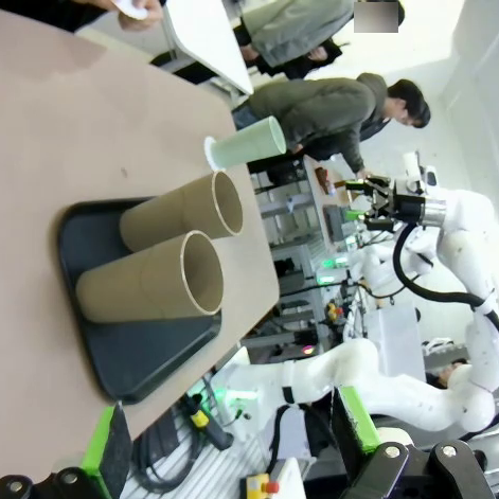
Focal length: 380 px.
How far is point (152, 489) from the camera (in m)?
0.618
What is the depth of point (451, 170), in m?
4.001
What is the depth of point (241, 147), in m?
0.770
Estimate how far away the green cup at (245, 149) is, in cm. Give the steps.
True size: about 6.9 cm
Endpoints: (239, 130), (250, 161)
Size in pixels = sqrt((250 - 239)^2 + (161 - 130)^2) = 33 px
Depth = focal length * true size / size in pixels = 380 * 6.9 / 33 = 79.5 cm
